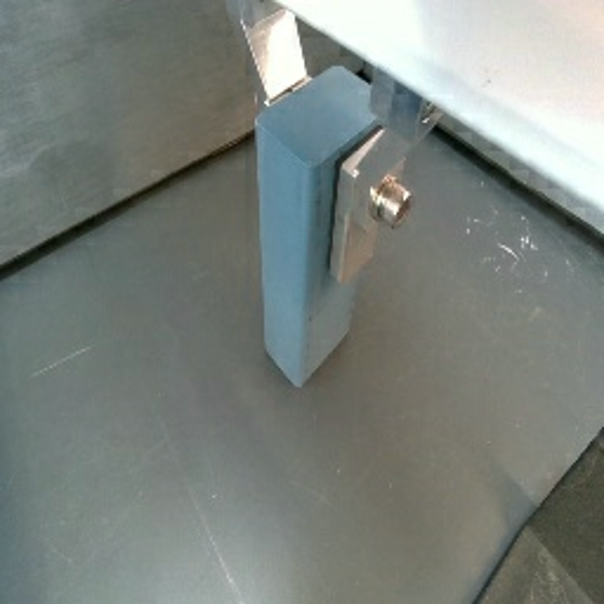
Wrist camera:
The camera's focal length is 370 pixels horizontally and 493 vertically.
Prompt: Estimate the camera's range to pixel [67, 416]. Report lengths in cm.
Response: It's 17.9 cm away.

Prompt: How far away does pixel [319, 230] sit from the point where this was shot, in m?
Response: It's roughly 0.128 m from the lens.

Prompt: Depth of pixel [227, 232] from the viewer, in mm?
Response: 241 mm from the camera.

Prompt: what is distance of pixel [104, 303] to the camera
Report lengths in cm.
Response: Roughly 21.3 cm.

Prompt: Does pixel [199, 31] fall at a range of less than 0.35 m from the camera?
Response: Yes.

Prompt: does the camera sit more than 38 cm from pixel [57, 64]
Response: No.

